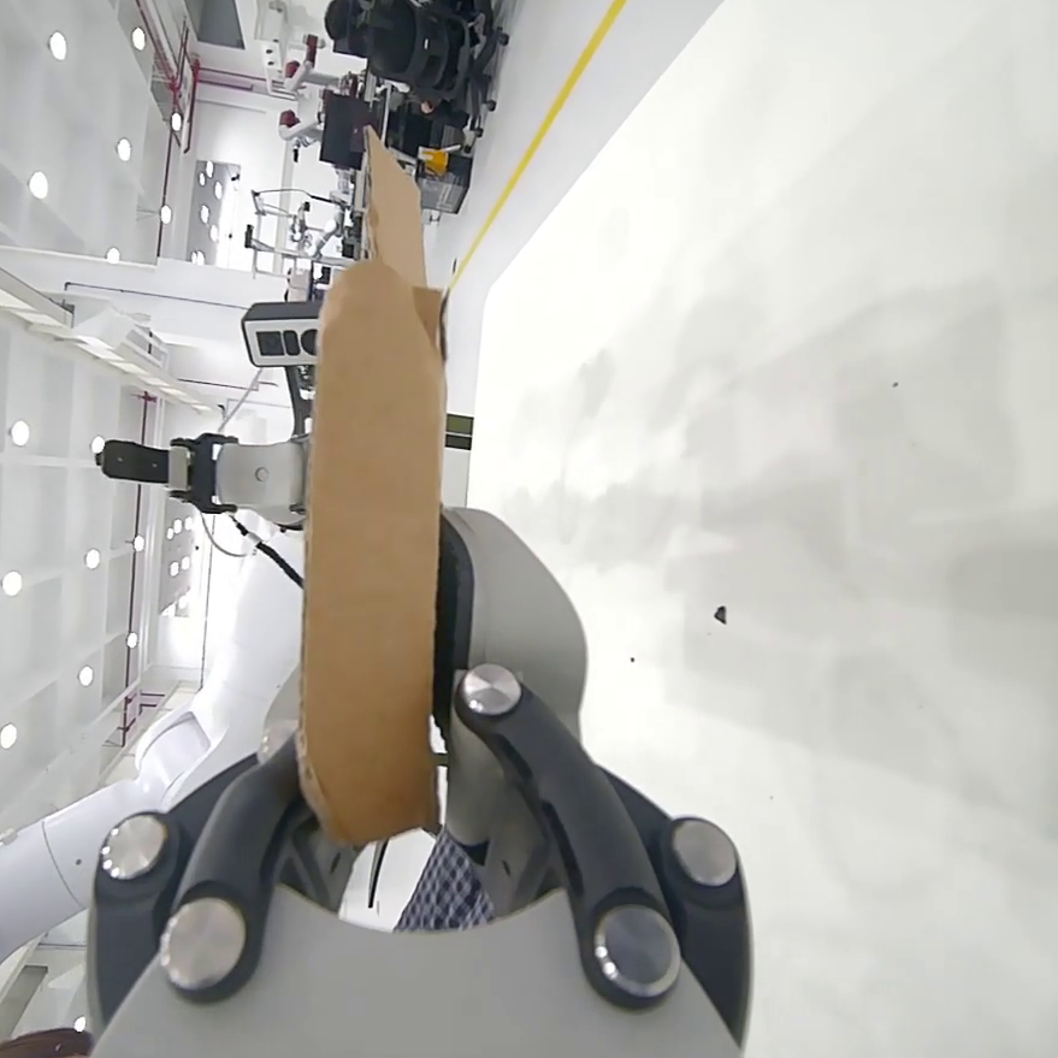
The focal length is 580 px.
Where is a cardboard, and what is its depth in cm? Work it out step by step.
Position in the image: (371, 514)
Edge pixels: (309, 485), (440, 487)
Size in the image = √((440 - 309)² + (487 - 485)²) = 131 px
Physical size ≈ 2.1 cm
Depth = focal length · physical size / size in the image = 580 · 2.1 / 131 = 9.3 cm
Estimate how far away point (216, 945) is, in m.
0.055
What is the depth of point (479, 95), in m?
2.976
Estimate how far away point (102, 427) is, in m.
6.069
